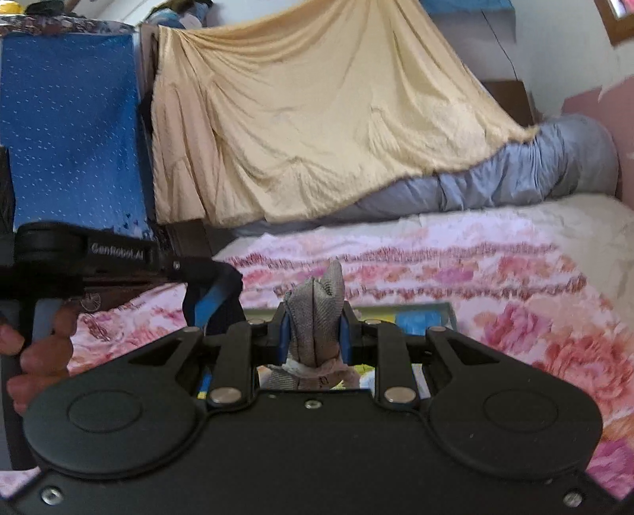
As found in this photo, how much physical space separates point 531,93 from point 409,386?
6.197ft

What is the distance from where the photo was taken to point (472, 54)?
1190 millimetres

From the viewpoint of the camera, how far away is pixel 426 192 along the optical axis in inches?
35.14

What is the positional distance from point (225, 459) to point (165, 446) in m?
0.012

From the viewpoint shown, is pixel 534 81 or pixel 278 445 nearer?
pixel 278 445

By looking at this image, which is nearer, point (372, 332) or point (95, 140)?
point (372, 332)

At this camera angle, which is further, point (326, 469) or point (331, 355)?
point (331, 355)

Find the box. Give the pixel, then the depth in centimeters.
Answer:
(424, 313), 37.6 centimeters

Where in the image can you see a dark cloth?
(228, 309)

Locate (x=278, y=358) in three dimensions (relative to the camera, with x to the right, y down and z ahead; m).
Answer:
(-0.014, 0.031, 0.098)

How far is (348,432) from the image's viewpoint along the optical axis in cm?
5.1

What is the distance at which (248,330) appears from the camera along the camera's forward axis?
0.309 feet

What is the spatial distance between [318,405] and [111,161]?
1.360 m

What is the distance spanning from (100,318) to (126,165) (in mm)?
856

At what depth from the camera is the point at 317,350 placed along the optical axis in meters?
0.128

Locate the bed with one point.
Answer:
(476, 258)

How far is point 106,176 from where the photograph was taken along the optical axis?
0.950 m

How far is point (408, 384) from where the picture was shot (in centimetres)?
6.5

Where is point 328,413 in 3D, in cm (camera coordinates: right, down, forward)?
(0.2, 3.1, 5.7)

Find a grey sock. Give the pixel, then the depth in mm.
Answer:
[317,313], 124 mm

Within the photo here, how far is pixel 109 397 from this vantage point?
0.166ft
